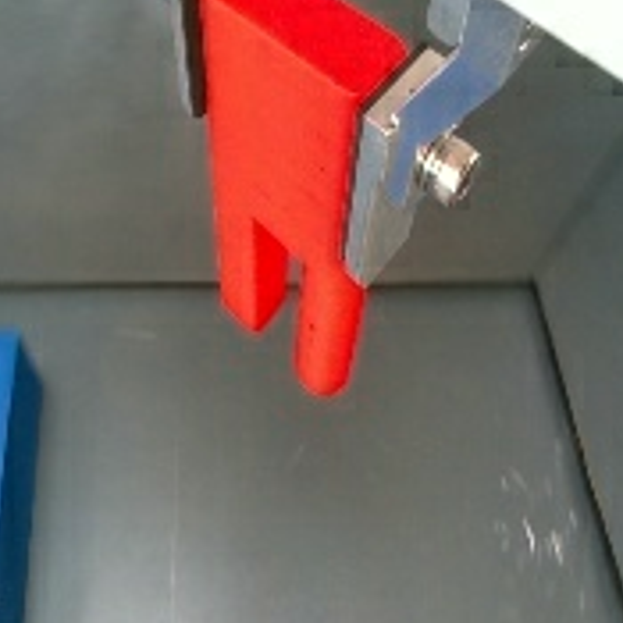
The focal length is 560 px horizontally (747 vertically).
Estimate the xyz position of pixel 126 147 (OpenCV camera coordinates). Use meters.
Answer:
(-0.122, -0.081, 0.354)

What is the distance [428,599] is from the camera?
32.4cm

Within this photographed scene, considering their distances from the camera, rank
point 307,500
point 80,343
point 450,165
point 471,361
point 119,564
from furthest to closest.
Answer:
point 471,361 > point 80,343 > point 307,500 > point 119,564 > point 450,165

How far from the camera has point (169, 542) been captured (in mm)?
319

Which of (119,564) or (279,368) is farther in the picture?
(279,368)

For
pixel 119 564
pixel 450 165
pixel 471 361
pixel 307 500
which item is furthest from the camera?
pixel 471 361

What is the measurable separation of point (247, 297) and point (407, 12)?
23.9 centimetres

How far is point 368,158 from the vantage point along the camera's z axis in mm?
112

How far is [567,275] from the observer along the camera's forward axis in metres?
0.396

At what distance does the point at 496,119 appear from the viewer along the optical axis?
379 millimetres

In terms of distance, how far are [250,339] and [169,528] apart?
10.6cm

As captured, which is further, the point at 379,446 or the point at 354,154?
the point at 379,446

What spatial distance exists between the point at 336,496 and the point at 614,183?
24.6 centimetres

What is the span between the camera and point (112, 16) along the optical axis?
1.097ft

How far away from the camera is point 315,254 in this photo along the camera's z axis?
0.148 meters

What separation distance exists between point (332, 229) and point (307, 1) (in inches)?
1.59

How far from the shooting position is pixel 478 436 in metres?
0.368

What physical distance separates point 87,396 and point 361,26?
0.290 meters

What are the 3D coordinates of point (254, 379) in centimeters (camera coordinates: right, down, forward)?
(-3.8, 3.3, 36.6)

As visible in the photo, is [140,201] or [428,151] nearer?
[428,151]

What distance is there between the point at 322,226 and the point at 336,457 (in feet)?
0.752

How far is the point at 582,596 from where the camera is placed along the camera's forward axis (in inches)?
13.19

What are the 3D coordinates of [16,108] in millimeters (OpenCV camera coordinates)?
(-192, -99, 339)
